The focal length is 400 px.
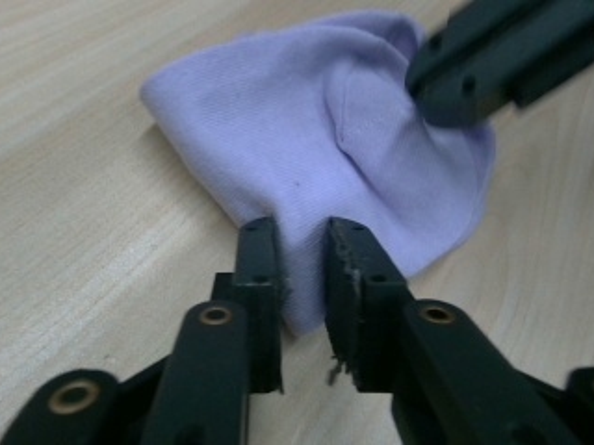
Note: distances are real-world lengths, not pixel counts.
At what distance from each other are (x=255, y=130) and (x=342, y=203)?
0.092 ft

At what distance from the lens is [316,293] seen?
9.3cm

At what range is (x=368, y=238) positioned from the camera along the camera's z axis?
0.084 metres

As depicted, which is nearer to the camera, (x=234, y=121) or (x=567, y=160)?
(x=234, y=121)

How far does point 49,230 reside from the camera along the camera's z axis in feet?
0.334

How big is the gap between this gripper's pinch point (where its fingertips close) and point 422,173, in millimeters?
41

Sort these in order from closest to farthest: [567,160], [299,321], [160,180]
[299,321]
[160,180]
[567,160]

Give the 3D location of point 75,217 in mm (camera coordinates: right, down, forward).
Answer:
(-61, -1, 106)

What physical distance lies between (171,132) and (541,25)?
83 mm

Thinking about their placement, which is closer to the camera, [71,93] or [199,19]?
[71,93]

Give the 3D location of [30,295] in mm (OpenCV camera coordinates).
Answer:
(-66, 18, 94)

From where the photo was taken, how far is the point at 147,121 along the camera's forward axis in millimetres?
126

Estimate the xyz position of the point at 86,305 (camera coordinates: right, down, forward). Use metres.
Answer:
(-0.053, 0.021, 0.097)

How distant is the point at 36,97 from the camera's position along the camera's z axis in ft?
0.386

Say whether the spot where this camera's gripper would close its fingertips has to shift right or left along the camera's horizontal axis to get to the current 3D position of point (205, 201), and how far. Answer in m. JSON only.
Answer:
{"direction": "left", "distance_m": 0.030}

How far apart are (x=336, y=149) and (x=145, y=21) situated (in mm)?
93

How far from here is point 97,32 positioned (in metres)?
0.136

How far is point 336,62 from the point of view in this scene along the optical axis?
114mm

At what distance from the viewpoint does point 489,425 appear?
0.046 metres

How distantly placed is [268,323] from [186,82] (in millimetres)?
62

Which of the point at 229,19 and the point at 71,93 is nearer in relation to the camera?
the point at 71,93

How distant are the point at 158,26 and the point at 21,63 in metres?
0.049

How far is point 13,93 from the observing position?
116mm

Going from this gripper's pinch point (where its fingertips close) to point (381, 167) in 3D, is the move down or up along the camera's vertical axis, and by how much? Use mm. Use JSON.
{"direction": "up", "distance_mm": 21}

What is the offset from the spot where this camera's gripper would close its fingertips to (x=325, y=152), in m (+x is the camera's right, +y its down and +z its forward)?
(0.005, -0.025, -0.006)

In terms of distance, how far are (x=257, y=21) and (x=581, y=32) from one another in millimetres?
114

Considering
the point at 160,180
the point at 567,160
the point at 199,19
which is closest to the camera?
the point at 160,180
